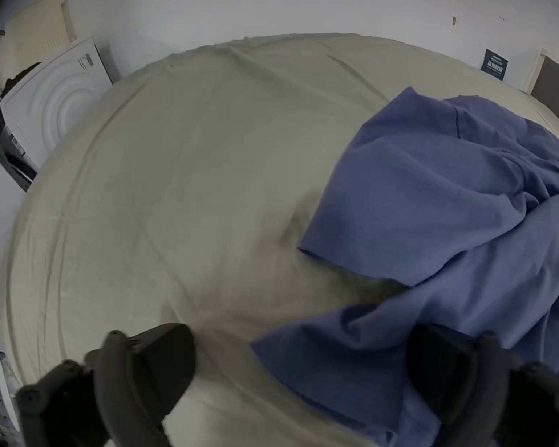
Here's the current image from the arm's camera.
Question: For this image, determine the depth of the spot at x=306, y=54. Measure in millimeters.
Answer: 297mm

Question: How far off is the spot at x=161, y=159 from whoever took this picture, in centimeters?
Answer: 17.2cm

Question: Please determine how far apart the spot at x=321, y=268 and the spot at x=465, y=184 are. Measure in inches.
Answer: 4.2in

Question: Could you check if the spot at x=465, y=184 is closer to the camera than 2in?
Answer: no

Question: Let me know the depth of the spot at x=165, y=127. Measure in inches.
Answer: 8.1in

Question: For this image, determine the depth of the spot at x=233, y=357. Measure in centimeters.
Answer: 8.8cm

